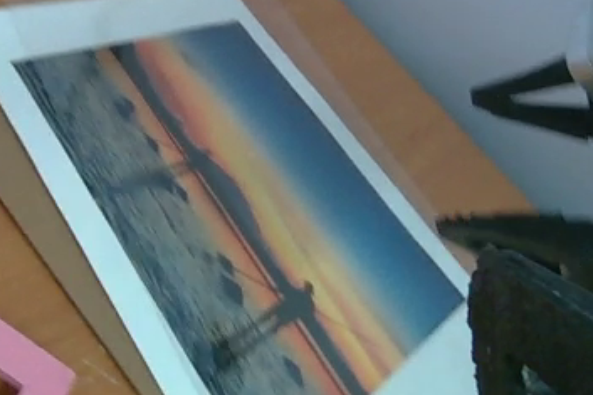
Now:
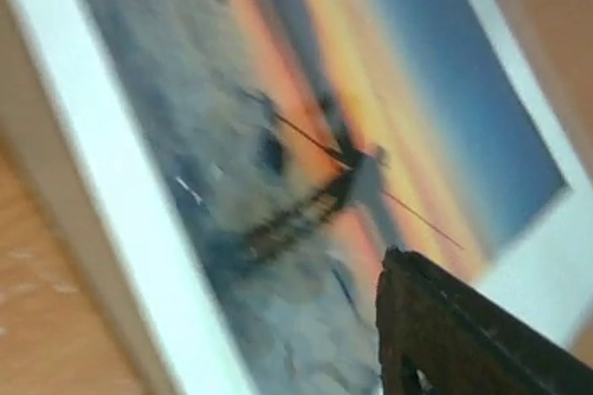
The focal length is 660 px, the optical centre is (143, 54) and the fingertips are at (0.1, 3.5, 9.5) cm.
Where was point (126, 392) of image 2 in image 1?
out of view
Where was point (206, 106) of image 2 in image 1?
[184, 266]
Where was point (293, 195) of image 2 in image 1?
[250, 317]
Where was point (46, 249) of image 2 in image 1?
[100, 357]
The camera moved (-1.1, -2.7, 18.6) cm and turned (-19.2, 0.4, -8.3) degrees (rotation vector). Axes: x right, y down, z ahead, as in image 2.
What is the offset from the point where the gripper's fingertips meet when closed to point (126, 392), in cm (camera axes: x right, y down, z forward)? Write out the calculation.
Same point in image 1: out of view, so can't triangulate
Estimated depth ≈ 20.3 cm
Right of the camera = (x − centre x) × depth ÷ focal length = (126 − 143) × 20.3 ÷ 660 = -0.5 cm
Down from the camera = (y − centre y) × depth ÷ focal length = (392 − 54) × 20.3 ÷ 660 = 10.4 cm
From the fingertips = (right, down, depth) − fingertips = (-0.5, 10.4, 20.3) − (0.1, 3.5, 9.5) = (-0.6, 6.9, 10.8) cm
Would the fingertips close on that exact spot? no
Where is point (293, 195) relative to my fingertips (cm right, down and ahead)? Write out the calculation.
Same point in image 1: (250, 317)
Lens distortion: small
With the camera's turn undone = (250, 317) rotated by (19.2, -0.4, 8.3) degrees = (217, 95)
Parallax in y = 95 − 195 = -100 px
Pixels from centre = 95 − 54 = 41 px
Depth = (focal length × move down − pixels from centre × move ahead) ÷ parallax = (660 × (-2.7) − 41 × 18.6) ÷ (-100) = (-1782 − 762.6) ÷ (-100) = -2544.6 ÷ (-100) = 25.4 cm
Right of the camera = (x − centre x) × depth ÷ focal length = (293 − 143) × 25.4 ÷ 660 = 5.8 cm
Down from the camera = (y − centre y) × depth ÷ focal length = (195 − 54) × 25.4 ÷ 660 = 5.4 cm
From the fingertips = (right, down, depth) − fingertips = (5.8, 5.4, 25.4) − (0.1, 3.5, 9.5) = (5.7, 1.9, 15.9) cm
Would the fingertips close on that exact spot? no
